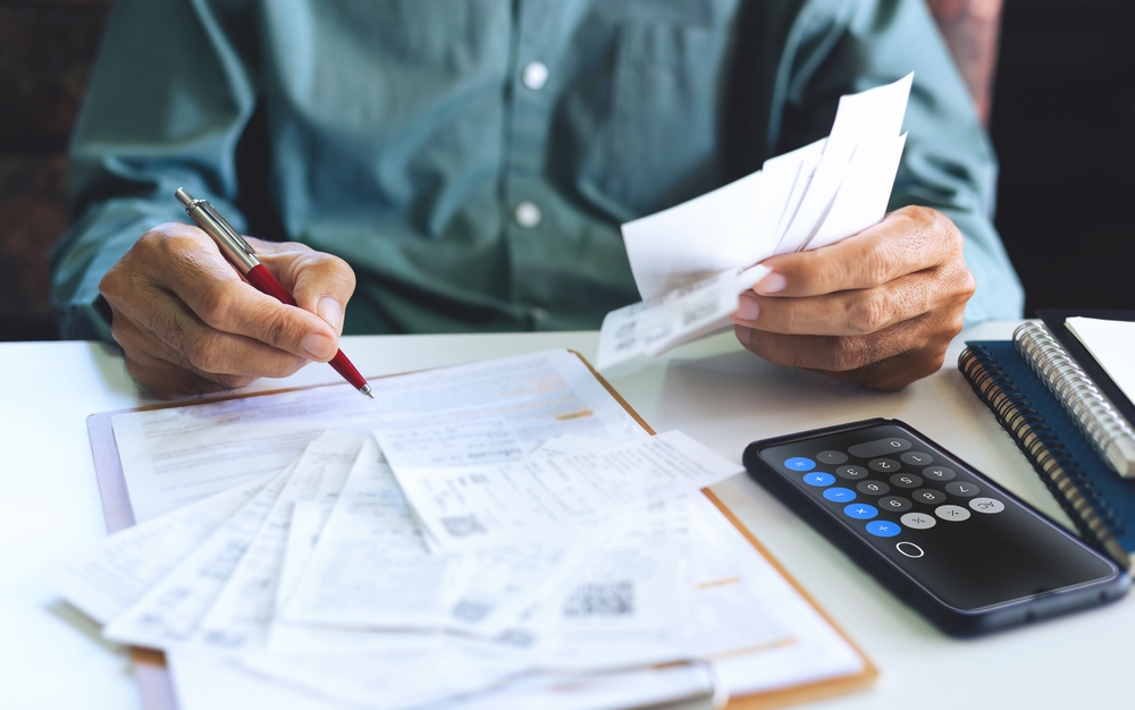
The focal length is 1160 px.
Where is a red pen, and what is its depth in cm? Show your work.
Location: (255, 271)
Edge pixels: (178, 187), (373, 396)
Span in the image = sqrt((373 - 178)^2 + (396 - 187)^2) = 286 px
Real span: about 13.3 cm
Distance from the camera = focal length * real span / span in the image = 1160 * 13.3 / 286 = 53.9 cm
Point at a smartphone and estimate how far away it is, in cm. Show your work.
Location: (932, 527)
Edge pixels: (755, 442), (1116, 599)
Span in the image = sqrt((1116 - 755)^2 + (599 - 442)^2) = 394 px
Real span: about 14.5 cm
Distance from the camera = focal length * real span / span in the image = 1160 * 14.5 / 394 = 42.7 cm
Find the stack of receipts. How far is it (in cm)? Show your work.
Location: (755, 228)
Edge pixels: (598, 351), (911, 81)
Span in the image = sqrt((911 - 598)^2 + (351 - 81)^2) = 413 px
Real span: about 17.4 cm
Distance from the camera = focal length * real span / span in the image = 1160 * 17.4 / 413 = 48.9 cm
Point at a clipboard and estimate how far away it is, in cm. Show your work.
Location: (160, 674)
Edge pixels: (103, 504), (875, 668)
Span in the image = sqrt((875 - 103)^2 + (668 - 504)^2) = 789 px
Real span: about 25.0 cm
Distance from the camera = focal length * real span / span in the image = 1160 * 25.0 / 789 = 36.8 cm
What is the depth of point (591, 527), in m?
0.42
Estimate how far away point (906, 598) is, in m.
0.40
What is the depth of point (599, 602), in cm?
38.2
